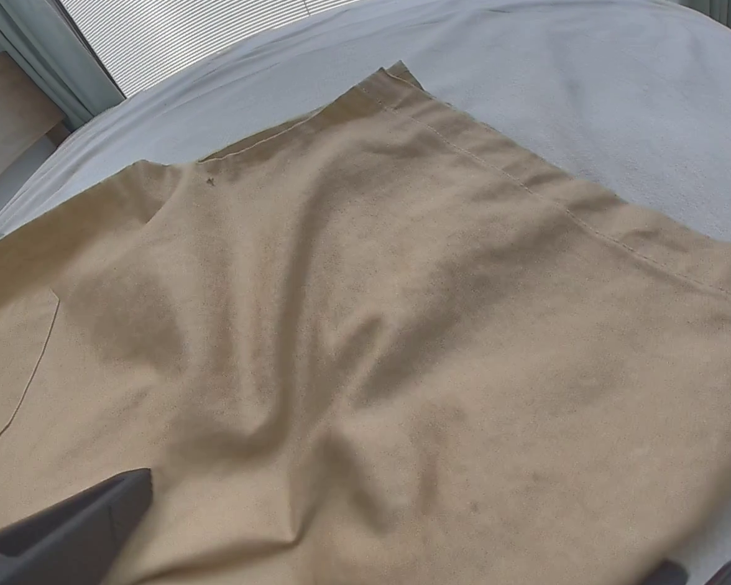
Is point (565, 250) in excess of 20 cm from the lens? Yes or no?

No.

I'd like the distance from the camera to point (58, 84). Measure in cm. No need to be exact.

71

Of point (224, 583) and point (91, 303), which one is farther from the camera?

point (91, 303)

